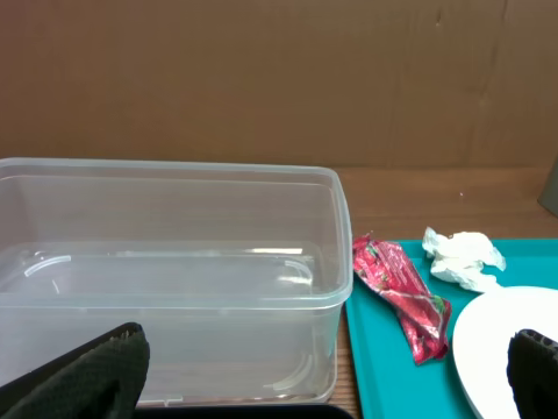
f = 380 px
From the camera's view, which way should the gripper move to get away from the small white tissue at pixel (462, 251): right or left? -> left
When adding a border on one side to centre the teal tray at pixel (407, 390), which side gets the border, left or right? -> right
